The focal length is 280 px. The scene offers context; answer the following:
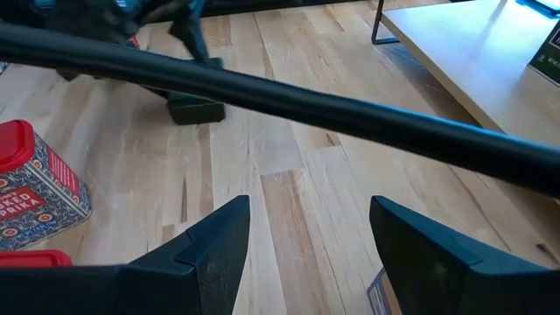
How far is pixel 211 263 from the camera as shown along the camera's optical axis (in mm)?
65

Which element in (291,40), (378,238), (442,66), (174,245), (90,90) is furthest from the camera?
(291,40)

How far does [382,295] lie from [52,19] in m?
0.29

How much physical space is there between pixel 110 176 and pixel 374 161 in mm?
254

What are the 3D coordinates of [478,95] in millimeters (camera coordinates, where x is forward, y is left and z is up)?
(267, -184, 60)

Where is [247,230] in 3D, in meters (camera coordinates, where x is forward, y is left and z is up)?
(0.098, 0.013, -0.025)

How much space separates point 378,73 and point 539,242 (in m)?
0.25

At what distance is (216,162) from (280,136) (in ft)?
0.23

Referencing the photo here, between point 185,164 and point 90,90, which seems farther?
point 90,90

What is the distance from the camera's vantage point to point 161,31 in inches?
18.16

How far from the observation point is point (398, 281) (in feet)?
0.28

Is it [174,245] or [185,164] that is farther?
[185,164]

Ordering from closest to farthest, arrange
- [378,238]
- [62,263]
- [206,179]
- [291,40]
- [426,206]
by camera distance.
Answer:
[378,238], [62,263], [426,206], [206,179], [291,40]

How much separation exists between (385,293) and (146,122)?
291 millimetres

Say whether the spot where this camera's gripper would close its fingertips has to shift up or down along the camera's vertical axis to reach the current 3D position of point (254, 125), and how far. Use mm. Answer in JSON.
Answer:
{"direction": "up", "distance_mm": 55}

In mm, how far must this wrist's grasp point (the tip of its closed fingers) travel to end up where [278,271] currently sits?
118

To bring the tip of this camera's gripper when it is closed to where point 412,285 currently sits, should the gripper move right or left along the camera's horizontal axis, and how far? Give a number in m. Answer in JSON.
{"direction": "right", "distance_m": 0.025}

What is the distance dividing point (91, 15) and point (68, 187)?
13.0 cm

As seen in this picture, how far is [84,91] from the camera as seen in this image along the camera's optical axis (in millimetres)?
359

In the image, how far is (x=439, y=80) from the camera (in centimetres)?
29.9

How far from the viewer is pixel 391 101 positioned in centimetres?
33.2

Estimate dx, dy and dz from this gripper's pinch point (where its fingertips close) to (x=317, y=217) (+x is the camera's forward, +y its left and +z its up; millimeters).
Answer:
(127, -16, -30)

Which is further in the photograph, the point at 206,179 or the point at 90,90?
the point at 90,90

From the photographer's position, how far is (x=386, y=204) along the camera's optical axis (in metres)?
0.10

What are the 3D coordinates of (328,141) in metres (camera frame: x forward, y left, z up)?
(0.292, -0.045, 0.018)

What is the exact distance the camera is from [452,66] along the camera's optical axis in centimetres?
29.9

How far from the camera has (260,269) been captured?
0.21 metres
